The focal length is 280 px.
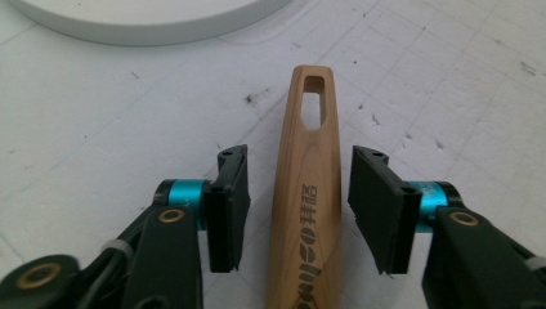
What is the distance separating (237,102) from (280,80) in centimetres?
2.4

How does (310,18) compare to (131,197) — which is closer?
(131,197)

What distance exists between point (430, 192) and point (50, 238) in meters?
0.134

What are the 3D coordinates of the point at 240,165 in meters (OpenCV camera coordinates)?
(-0.010, 0.003, 0.085)

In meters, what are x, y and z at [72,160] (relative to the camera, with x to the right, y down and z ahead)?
(-0.086, 0.002, 0.119)

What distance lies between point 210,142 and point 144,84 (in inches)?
1.81

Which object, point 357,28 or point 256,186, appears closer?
point 256,186

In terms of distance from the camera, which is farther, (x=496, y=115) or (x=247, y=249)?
(x=496, y=115)

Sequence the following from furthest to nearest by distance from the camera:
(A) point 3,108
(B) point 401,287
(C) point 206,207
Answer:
(A) point 3,108 > (B) point 401,287 > (C) point 206,207

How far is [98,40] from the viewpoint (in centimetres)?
14.2

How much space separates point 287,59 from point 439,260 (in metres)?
0.111

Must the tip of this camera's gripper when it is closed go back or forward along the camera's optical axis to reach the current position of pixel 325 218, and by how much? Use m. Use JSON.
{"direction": "back", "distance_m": 0.023}

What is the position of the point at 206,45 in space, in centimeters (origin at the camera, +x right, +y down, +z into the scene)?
(-3.5, -5.7, 14.5)

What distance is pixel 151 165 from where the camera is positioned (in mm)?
119

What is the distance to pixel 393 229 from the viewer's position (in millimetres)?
71

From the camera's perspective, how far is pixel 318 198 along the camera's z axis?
0.093 meters

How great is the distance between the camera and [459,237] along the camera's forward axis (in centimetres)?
6.0

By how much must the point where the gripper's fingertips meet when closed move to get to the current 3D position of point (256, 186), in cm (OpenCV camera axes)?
(-1.6, 0.6, 0.3)

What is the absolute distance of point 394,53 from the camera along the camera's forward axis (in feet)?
0.480

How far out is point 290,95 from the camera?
9.4cm

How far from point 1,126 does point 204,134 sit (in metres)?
0.090

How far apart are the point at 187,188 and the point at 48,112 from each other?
3.83 inches

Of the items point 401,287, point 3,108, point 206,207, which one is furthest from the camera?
point 3,108

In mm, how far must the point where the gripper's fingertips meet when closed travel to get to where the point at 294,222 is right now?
28

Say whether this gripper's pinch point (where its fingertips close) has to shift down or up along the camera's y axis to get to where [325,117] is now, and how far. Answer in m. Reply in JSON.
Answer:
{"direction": "up", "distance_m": 0.019}

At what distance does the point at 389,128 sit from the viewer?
0.129m

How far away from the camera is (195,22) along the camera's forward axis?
0.454 ft
